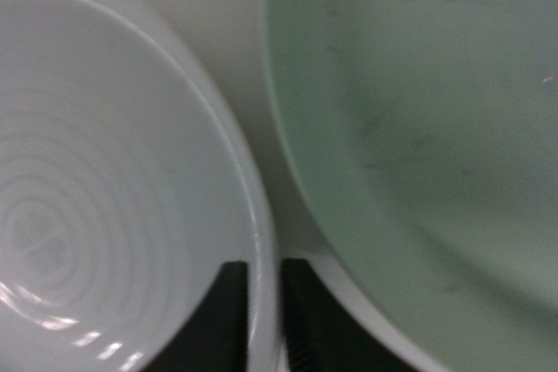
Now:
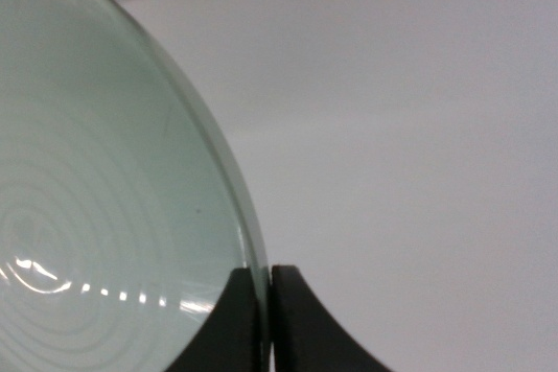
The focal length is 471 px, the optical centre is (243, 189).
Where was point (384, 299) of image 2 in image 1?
out of view
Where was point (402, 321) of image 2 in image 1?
out of view
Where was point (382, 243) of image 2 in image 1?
out of view
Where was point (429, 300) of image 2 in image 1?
out of view
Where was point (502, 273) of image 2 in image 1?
out of view
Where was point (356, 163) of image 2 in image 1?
out of view
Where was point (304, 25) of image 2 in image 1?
out of view
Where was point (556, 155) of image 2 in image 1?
out of view
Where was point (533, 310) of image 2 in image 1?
out of view
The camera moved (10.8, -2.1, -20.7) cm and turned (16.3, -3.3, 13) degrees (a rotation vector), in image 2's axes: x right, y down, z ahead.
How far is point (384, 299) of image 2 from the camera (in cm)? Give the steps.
In image 1: out of view, so can't triangulate
Estimated depth: about 25.9 cm
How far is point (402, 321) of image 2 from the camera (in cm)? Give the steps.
In image 1: out of view, so can't triangulate
Estimated depth: about 25.5 cm
